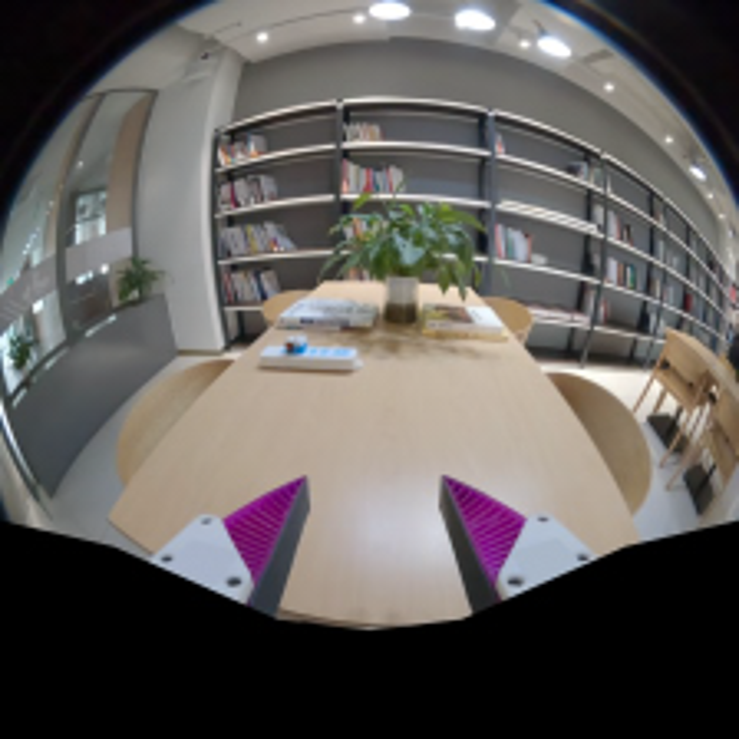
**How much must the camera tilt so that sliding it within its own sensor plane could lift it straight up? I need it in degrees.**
29

